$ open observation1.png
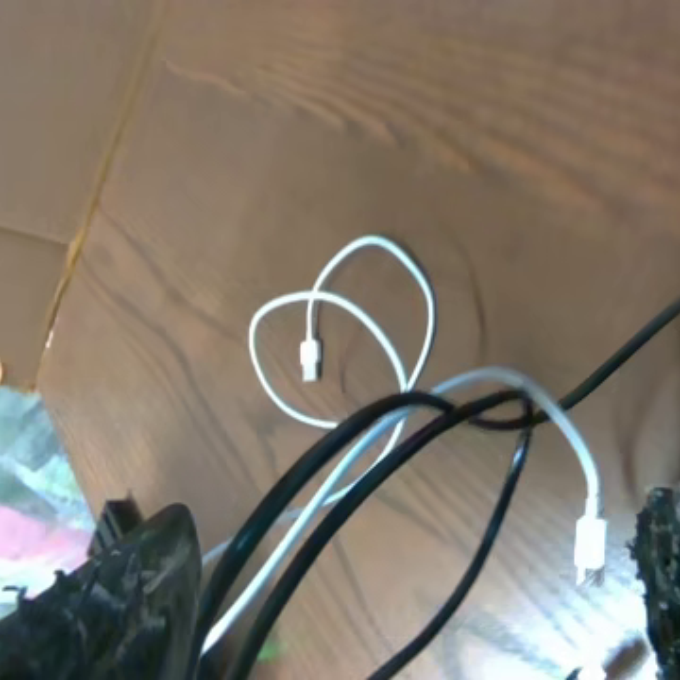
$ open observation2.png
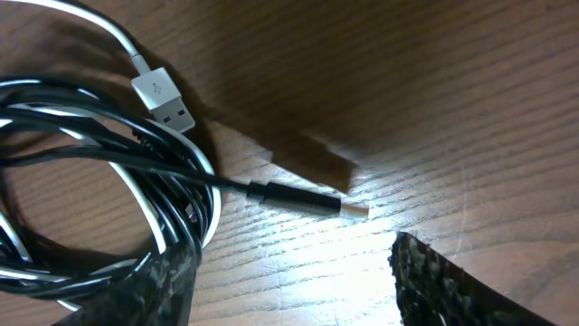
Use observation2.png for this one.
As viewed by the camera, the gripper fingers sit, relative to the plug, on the right.
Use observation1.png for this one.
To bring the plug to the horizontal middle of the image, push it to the left.
